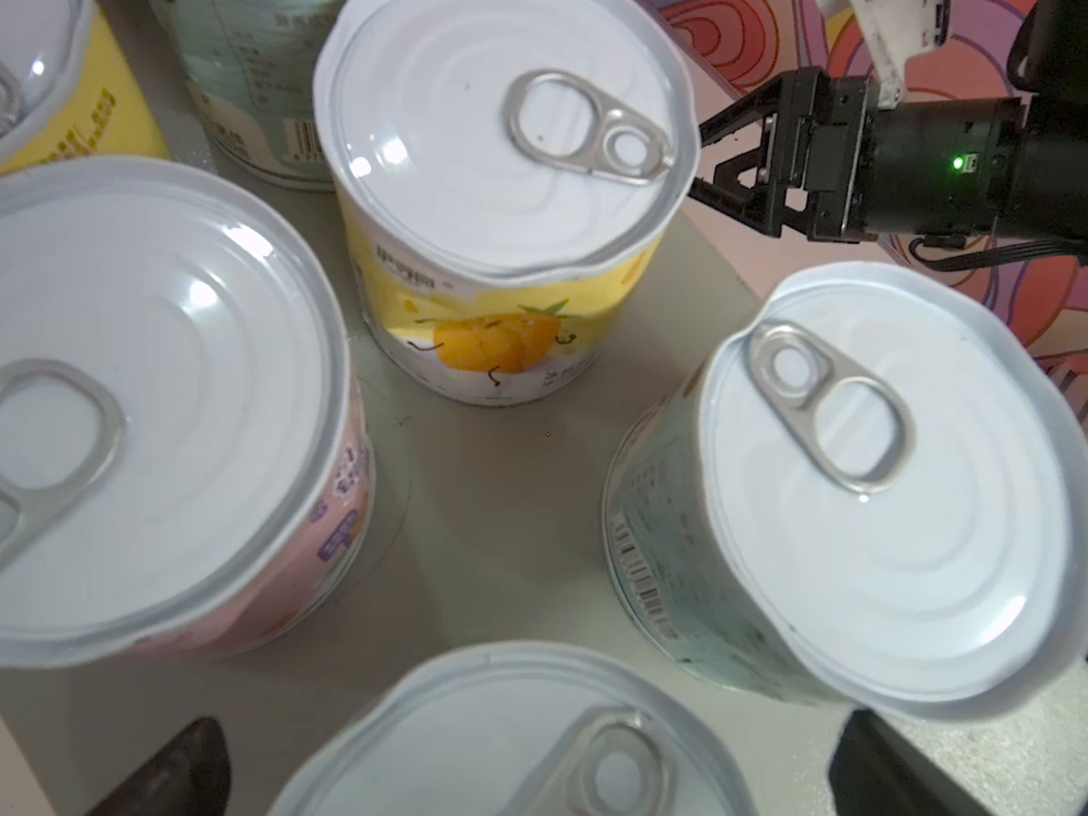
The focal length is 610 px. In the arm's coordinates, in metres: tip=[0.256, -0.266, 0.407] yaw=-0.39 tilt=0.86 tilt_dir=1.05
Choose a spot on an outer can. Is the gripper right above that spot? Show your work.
Outer can: at (505, 224)
Going straight down, the gripper lands at: (520, 760)
Offset right in the picture ≈ -0.005 m
Offset up in the picture ≈ 0.084 m
Picture right, in the arm's axes = (cos(yaw), sin(yaw)) = (cos(-0.39), sin(-0.39)) = (0.925, -0.380)
Picture up, in the arm's axes = (-sin(yaw), cos(yaw)) = (0.380, 0.925)
Move = offset right · picture right + offset up · picture up = -0.005 · (0.925, -0.380) + 0.084 · (0.380, 0.925) = (0.027, 0.080) m
New position = tip + move = (0.256, -0.266) + (0.027, 0.080) = (0.283, -0.186) m
Length of the move = √(0.027² + 0.080²) = 0.084 m
Lined up (within 0.02 m)? 0.084 ≥ 0.02, so no
